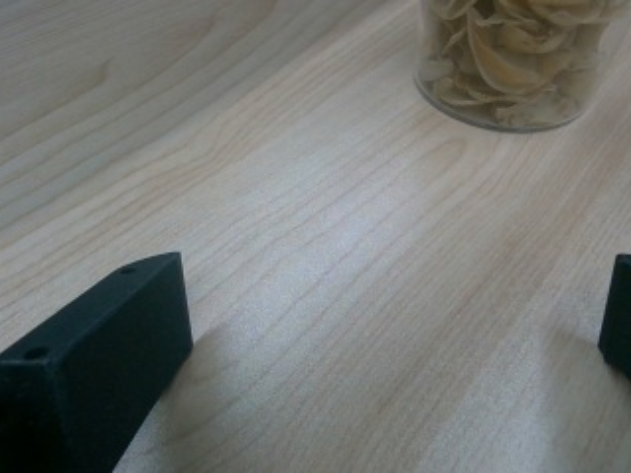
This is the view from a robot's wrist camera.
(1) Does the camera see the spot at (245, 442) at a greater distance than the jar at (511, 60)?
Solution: no
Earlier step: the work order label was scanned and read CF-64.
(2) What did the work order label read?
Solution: CF-64
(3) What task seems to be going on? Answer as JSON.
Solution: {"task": "possibly reaching for a clear container", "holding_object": false}
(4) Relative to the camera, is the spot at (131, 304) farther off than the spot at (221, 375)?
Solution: no
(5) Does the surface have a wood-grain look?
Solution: Yes, it has a pale wood-grain pattern.
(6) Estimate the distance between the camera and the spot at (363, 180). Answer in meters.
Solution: 0.159
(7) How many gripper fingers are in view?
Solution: Two
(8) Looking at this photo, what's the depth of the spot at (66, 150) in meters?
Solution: 0.180
